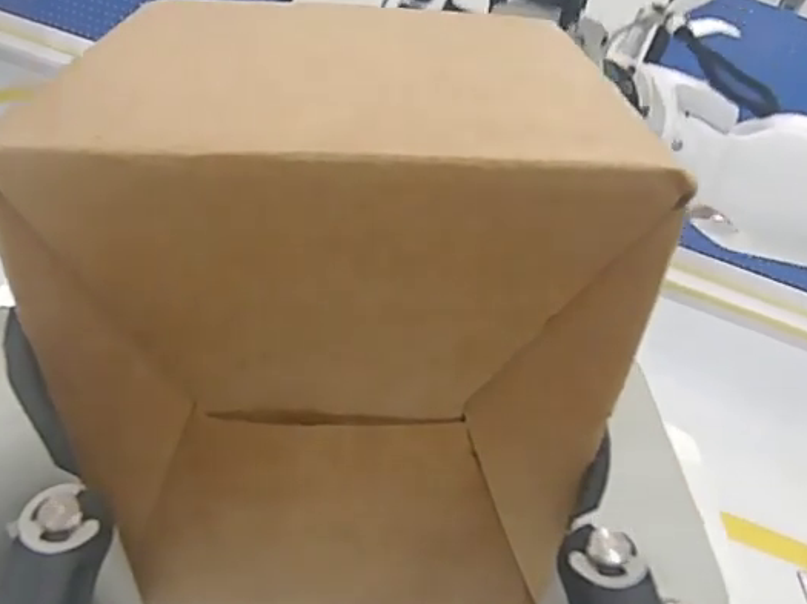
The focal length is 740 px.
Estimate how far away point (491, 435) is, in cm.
10.8
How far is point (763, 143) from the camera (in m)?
0.392
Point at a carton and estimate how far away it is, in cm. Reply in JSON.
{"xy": [332, 308], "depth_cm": 9.5}
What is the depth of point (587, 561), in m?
0.090
